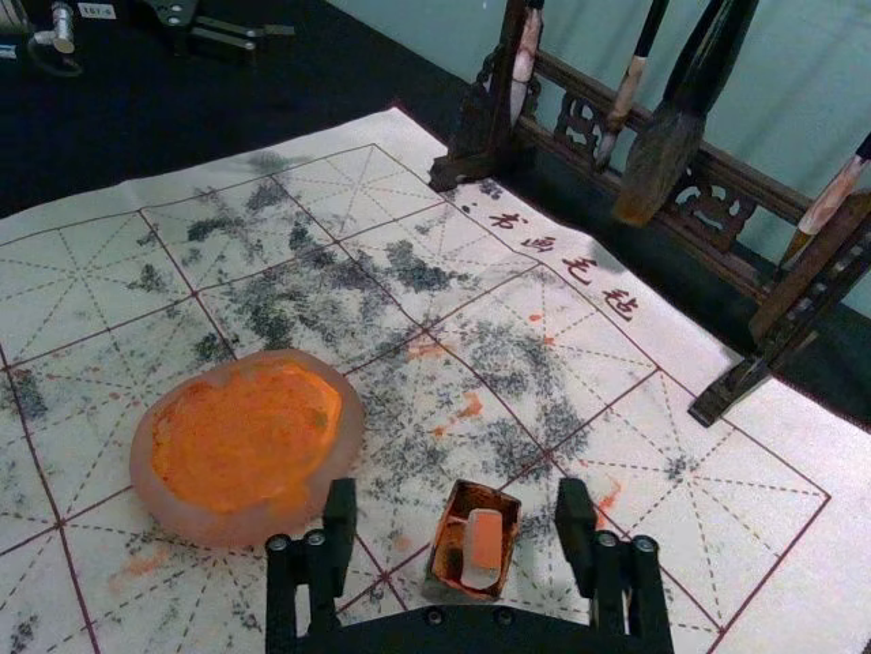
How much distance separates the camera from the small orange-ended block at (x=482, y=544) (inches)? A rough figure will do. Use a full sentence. From where the picture was taken, the small orange-ended block at (x=482, y=544) is about 6in away.
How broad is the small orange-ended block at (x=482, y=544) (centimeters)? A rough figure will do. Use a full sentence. Side to side, the width of the small orange-ended block at (x=482, y=544) is about 1cm.
